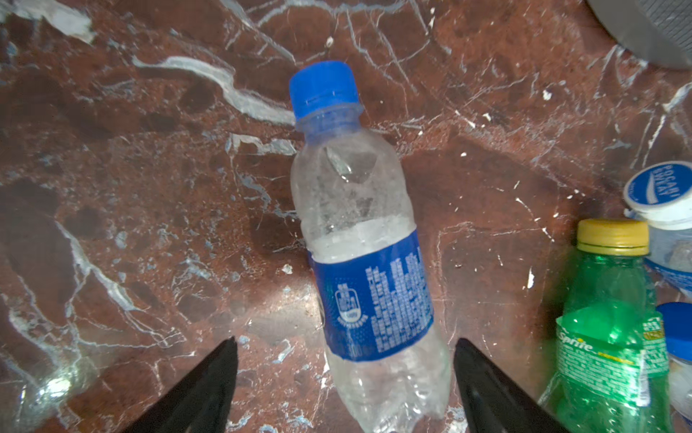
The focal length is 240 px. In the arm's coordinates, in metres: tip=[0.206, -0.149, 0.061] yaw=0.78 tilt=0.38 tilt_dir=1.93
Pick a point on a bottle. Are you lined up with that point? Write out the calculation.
Bottle: pixel (387, 352)
Going straight down, the gripper lands at: (340, 347)
Error right in the picture ≈ 0.018 m
Error up in the picture ≈ -0.001 m
Picture right, in the arm's axes = (cos(yaw), sin(yaw)) = (cos(0.78), sin(0.78)) = (0.711, 0.703)
Picture up, in the arm's axes = (-sin(yaw), cos(yaw)) = (-0.703, 0.711)
Move = error right × picture right + error up × picture up = 0.018 × (0.711, 0.703) + (-0.001) × (-0.703, 0.711) = (0.014, 0.012) m
New position = tip + move = (0.206, -0.149) + (0.014, 0.012) = (0.220, -0.137) m
Length of the move = √(0.014² + 0.012²) = 0.018 m
Lined up (within 0.02 m)? 0.018 < 0.02, so yes
